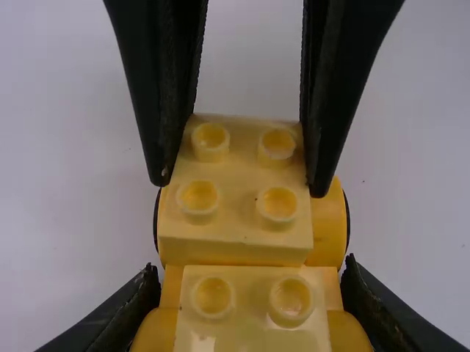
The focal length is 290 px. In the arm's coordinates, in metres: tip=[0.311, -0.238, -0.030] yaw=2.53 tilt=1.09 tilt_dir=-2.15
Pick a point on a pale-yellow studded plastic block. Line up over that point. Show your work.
Pale-yellow studded plastic block: pixel (235, 228)
Where the gripper would land: (242, 282)
Error right in the picture ≈ 0.001 m
Error up in the picture ≈ 0.001 m
Picture right, in the arm's axes = (cos(yaw), sin(yaw)) = (cos(2.53), sin(2.53)) = (-0.819, 0.574)
Picture up, in the arm's axes = (-sin(yaw), cos(yaw)) = (-0.574, -0.819)
Move = error right * picture right + error up * picture up = 0.001 * (-0.819, 0.574) + 0.001 * (-0.574, -0.819) = (-0.001, 0.000) m
Goal = tip + move = (0.311, -0.238) + (-0.001, 0.000) = (0.310, -0.238) m
Distance to move = sqrt((-0.001)^2 + 0.000^2) = 0.001 m
Already lined up (within 0.02 m)? 0.001 < 0.02, so yes
